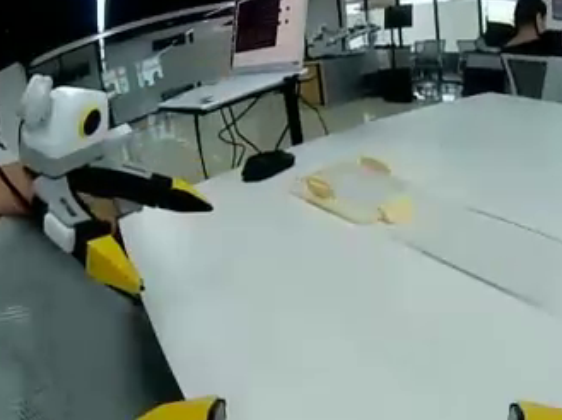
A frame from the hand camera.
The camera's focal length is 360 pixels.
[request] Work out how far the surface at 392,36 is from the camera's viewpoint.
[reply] 472.9 centimetres
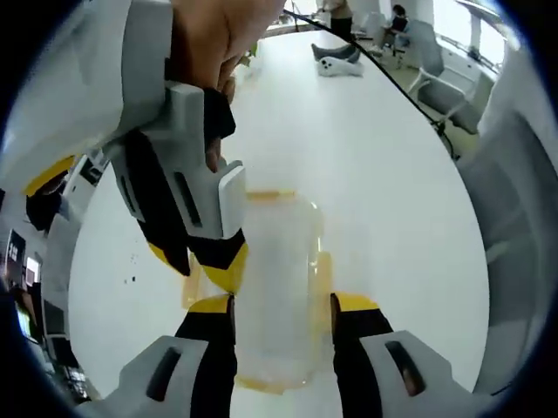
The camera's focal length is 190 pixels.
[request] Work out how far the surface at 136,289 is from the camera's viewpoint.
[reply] 23.1 centimetres
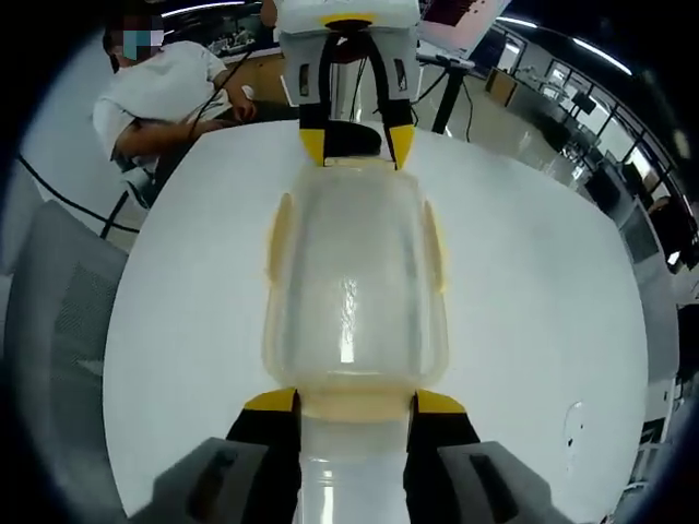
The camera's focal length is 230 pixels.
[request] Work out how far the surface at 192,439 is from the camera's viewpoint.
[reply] 13.1 centimetres
